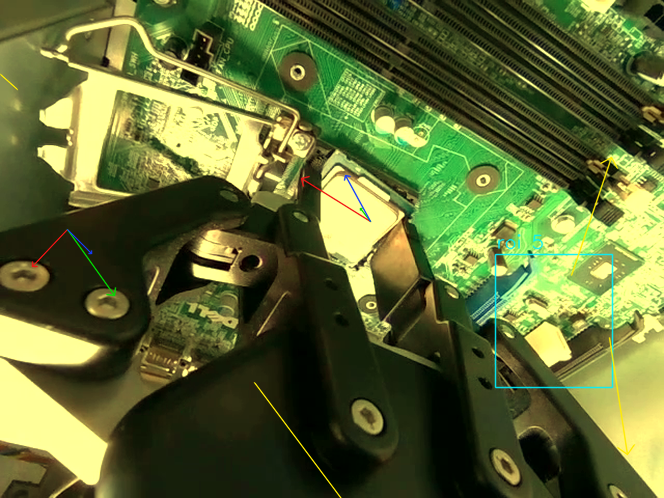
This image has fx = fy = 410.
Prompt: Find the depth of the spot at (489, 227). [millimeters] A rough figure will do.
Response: 161

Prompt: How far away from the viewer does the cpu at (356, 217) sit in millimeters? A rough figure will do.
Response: 152

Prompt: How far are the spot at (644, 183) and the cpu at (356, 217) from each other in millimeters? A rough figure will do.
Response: 103

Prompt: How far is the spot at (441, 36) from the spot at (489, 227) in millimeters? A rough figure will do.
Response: 74

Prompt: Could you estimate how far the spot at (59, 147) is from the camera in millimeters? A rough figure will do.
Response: 116

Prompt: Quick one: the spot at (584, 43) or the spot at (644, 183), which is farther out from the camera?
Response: spot at (644, 183)

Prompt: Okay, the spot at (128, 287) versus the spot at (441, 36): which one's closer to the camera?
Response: spot at (128, 287)

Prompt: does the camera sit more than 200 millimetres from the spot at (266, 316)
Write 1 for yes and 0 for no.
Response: 0

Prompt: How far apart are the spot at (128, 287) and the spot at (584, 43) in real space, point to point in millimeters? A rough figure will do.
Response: 136

